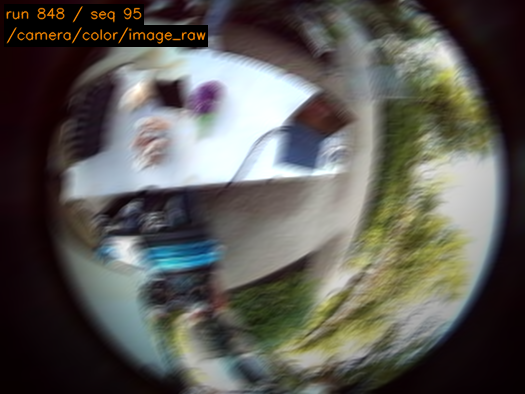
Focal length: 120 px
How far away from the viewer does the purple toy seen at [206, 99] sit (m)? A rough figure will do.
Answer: From where the picture was taken, the purple toy seen at [206, 99] is about 0.3m away.
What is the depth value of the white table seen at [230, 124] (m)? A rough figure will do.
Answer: The white table seen at [230, 124] is at a depth of 0.5m.
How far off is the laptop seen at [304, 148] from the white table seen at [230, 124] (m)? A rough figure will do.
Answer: The distance of the white table seen at [230, 124] from the laptop seen at [304, 148] is about 0.5m.
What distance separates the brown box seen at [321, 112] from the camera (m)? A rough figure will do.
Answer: The brown box seen at [321, 112] lies at roughly 0.6m from the camera.
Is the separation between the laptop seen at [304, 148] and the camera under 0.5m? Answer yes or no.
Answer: no
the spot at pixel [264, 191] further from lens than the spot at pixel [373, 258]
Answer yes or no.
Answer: no
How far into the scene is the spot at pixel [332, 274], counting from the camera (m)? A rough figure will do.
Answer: The spot at pixel [332, 274] appears at a camera distance of 3.5m.
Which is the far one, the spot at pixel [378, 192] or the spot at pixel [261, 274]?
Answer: From the camera's viewpoint, the farther of the spot at pixel [378, 192] and the spot at pixel [261, 274] is the spot at pixel [378, 192].
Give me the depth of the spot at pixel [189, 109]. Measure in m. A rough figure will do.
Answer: The z-distance from the camera to the spot at pixel [189, 109] is 0.4m.
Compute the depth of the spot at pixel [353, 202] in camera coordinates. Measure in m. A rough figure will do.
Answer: The scene depth at the spot at pixel [353, 202] is 2.7m.
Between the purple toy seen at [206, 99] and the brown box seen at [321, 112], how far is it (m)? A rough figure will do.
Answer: The direct distance between the brown box seen at [321, 112] and the purple toy seen at [206, 99] works out to 0.6m.
